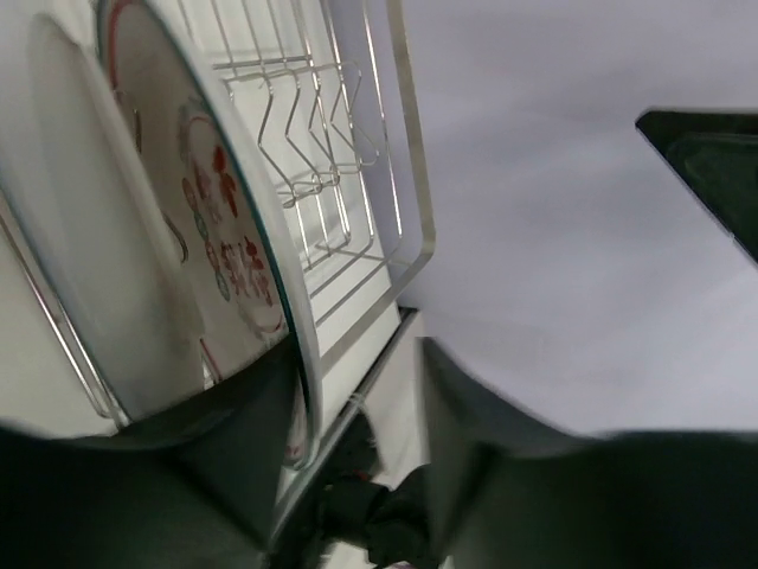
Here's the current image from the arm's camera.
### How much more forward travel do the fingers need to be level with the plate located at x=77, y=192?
121 millimetres

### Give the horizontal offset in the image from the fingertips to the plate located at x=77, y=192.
163 millimetres to the left

